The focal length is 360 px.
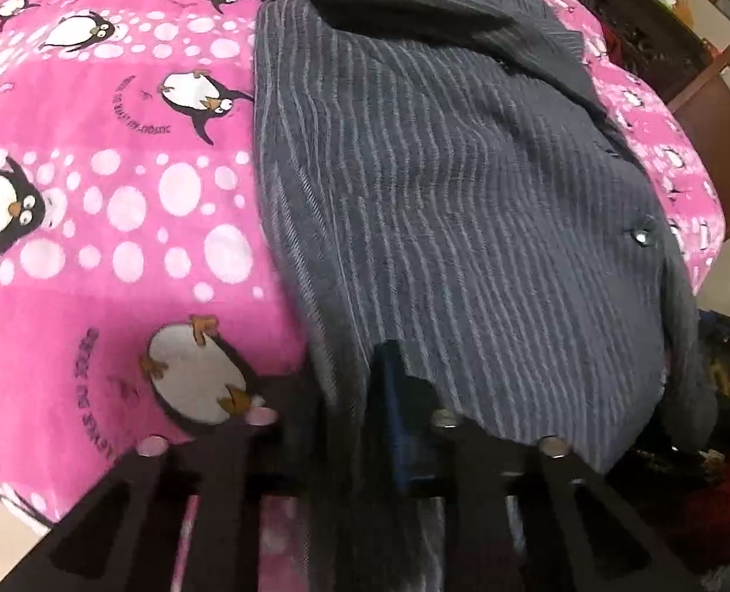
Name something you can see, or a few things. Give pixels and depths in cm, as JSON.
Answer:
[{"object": "pink bed", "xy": [64, 211], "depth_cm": 9.9}, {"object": "coat", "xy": [449, 188], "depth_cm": 16.3}]

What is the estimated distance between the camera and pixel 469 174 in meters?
0.17

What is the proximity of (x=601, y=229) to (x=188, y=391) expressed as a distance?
231 mm

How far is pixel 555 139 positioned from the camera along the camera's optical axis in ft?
0.57

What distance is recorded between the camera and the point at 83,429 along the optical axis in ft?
0.27

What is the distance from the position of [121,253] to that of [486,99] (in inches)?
7.71

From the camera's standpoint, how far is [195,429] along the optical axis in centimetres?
10.1

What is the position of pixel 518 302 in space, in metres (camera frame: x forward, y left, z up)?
(0.157, -0.072, -0.004)

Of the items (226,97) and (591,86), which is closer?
(226,97)

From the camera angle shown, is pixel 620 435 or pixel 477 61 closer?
pixel 620 435

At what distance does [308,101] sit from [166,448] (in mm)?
152

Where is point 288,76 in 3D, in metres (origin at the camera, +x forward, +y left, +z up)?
(0.152, 0.038, 0.109)

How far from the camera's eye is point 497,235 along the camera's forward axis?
0.541ft

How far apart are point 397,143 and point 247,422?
0.439 ft

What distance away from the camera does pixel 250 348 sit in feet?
0.38

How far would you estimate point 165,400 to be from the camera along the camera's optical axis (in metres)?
0.10

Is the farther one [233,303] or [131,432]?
[233,303]

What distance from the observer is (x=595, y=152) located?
0.17 m
